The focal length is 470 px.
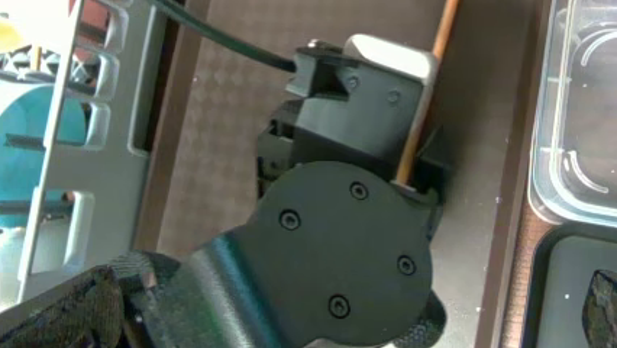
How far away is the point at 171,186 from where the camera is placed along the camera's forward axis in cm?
41.7

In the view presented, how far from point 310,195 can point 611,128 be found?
0.735ft

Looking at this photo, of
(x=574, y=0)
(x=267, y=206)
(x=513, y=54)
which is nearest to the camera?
(x=267, y=206)

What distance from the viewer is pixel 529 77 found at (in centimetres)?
29.0

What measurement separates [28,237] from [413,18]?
313 mm

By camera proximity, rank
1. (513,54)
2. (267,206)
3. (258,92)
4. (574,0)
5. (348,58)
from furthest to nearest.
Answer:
(258,92)
(513,54)
(574,0)
(348,58)
(267,206)

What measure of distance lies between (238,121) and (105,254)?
152 mm

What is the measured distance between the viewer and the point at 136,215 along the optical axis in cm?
42.3

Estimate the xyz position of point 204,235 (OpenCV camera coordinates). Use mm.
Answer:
(-84, 50, 399)

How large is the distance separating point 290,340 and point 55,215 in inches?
11.98

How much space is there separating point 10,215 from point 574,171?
1.275 feet

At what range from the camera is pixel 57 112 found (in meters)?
0.346

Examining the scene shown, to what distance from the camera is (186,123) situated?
417 mm

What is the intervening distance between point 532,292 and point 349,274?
0.654ft

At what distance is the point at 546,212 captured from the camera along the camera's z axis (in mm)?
280

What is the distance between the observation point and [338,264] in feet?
0.433

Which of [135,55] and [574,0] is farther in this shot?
[135,55]

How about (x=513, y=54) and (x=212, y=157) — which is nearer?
(x=513, y=54)

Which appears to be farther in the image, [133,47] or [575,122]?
[133,47]

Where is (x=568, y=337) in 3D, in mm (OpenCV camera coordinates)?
(153, 96, 271)

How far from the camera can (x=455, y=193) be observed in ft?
1.016

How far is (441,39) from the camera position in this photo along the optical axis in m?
0.318

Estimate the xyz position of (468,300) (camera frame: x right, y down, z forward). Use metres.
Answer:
(0.103, 0.081, 0.300)
